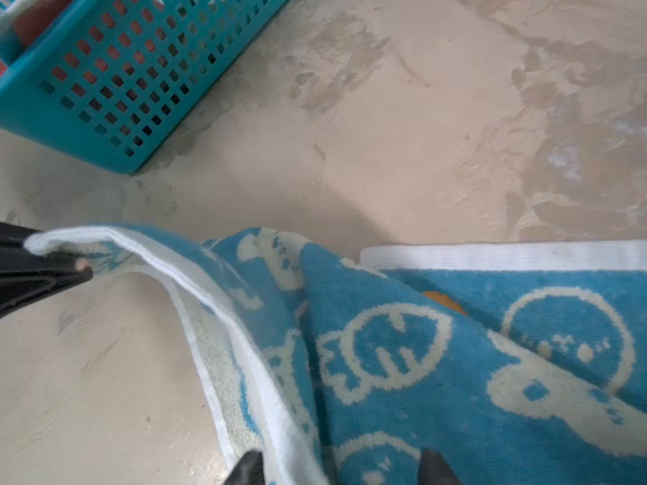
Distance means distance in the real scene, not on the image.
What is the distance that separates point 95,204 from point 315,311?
24.4 centimetres

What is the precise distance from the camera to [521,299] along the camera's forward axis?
16.6 cm

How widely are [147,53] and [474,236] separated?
0.244 metres

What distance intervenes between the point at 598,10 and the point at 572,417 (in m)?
0.220

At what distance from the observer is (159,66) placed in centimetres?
27.8

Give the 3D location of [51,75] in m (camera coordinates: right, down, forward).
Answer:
(-0.160, -0.091, 0.231)

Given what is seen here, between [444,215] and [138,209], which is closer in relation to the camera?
[444,215]

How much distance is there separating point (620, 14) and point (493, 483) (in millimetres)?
246

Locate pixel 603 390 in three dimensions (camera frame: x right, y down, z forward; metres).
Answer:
(0.115, 0.057, 0.140)

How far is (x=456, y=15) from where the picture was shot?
0.841 feet

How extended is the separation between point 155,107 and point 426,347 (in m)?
0.261

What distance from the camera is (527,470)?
12.7 cm

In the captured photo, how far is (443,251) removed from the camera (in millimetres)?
191

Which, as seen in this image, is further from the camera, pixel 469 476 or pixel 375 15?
pixel 375 15

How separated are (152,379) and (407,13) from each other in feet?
0.960

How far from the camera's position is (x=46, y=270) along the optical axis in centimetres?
15.2

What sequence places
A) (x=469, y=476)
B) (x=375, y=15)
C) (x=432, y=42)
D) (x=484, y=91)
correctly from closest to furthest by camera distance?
(x=469, y=476) → (x=484, y=91) → (x=432, y=42) → (x=375, y=15)

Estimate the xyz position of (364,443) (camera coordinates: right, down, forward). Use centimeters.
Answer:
(1.7, 7.9, 14.7)

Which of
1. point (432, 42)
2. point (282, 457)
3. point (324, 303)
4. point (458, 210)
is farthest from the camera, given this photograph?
point (432, 42)

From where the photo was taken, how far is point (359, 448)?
5.76 inches

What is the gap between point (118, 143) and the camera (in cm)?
28.8

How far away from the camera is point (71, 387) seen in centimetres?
24.9

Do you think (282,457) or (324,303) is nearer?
(282,457)
